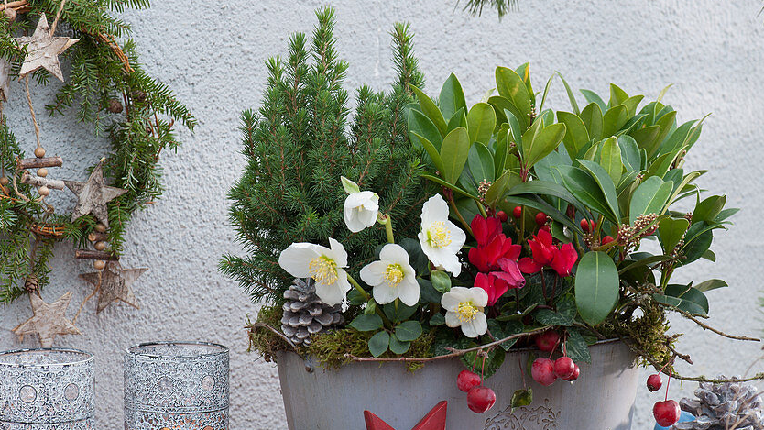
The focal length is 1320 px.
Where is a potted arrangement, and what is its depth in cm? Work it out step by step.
Position in the image: (464, 260)
Endpoints: (234, 204), (703, 314)
Span in pixels = sqrt((703 - 234)**2 + (314 - 204)**2) = 482 px
Physical span ~ 48.3 cm
Distance from the camera = focal length * physical span / span in pixels = 1320 * 48.3 / 482 = 132.3 cm
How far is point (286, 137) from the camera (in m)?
1.313
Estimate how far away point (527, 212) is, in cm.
136.4
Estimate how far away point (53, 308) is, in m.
1.510
